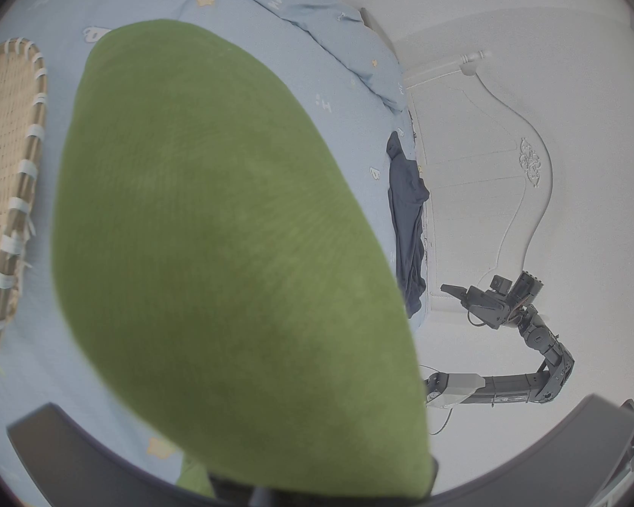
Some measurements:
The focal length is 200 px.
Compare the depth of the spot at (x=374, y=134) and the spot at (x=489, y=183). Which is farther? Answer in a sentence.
Of the spot at (x=374, y=134) and the spot at (x=489, y=183), the one farther from the camera is the spot at (x=489, y=183).
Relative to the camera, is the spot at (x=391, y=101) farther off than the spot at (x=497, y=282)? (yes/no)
yes
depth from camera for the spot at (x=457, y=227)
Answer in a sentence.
From where the picture was taken, the spot at (x=457, y=227) is about 79.8cm away.
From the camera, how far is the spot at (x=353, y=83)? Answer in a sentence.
From where the picture was taken, the spot at (x=353, y=83) is about 45.4cm away.
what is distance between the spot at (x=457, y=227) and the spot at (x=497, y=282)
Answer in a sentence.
The vector from the spot at (x=457, y=227) to the spot at (x=497, y=282) has a length of 61.5cm.
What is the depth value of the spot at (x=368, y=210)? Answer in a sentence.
The distance from the camera to the spot at (x=368, y=210) comes out to 46.0cm.
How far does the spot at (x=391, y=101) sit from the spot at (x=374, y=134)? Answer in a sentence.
The estimated distance from the spot at (x=391, y=101) to the spot at (x=374, y=134) is 25.6cm.
